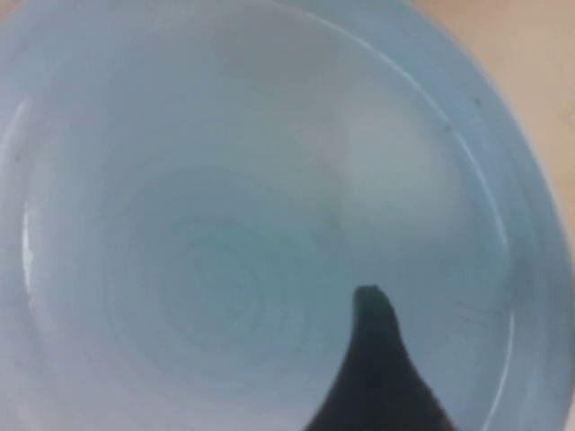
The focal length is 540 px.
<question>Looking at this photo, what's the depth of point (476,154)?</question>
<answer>143 millimetres</answer>
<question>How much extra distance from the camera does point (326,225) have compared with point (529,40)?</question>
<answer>27 millimetres</answer>
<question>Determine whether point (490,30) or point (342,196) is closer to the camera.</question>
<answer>Point (490,30)</answer>
